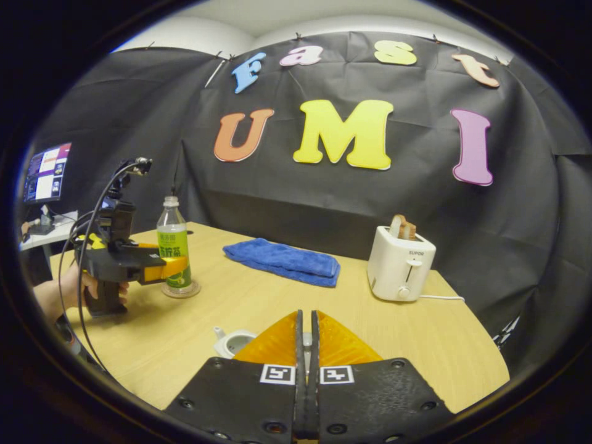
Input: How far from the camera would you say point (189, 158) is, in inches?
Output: 34.8 in
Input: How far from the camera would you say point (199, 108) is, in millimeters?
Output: 883 mm
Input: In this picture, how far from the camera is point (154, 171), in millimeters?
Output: 822 mm
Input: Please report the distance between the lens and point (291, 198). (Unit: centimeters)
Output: 70.5 cm
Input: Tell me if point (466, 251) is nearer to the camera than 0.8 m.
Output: yes
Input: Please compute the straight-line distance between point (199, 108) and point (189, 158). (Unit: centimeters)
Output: 39.6 cm
